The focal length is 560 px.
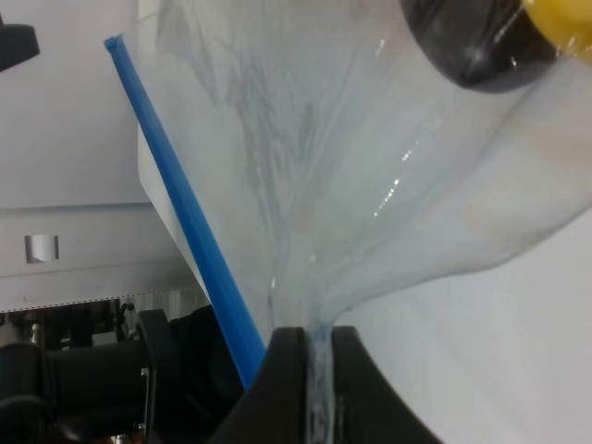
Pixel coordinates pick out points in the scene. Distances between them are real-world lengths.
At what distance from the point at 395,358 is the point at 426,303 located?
35mm

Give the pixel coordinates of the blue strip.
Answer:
(186, 213)

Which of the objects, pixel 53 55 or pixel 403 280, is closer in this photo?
pixel 403 280

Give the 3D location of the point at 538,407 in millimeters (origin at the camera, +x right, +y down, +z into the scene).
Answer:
(45, 34, 104)

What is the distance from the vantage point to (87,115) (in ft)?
2.815

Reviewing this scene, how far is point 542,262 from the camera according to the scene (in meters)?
0.198

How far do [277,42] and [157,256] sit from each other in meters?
1.450

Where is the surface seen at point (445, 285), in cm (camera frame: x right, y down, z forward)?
(6.6, 2.6, 24.5)

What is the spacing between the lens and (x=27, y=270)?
5.406 feet

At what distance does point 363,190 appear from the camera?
0.298m

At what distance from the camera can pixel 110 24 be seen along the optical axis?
78.0 centimetres

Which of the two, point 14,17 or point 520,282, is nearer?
point 520,282

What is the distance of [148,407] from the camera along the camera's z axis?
629mm

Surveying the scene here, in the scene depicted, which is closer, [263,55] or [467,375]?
[467,375]

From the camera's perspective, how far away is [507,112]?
0.734ft

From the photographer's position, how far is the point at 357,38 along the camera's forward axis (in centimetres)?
30.4

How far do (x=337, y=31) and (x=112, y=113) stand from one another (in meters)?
0.630

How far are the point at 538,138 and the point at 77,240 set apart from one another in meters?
1.589
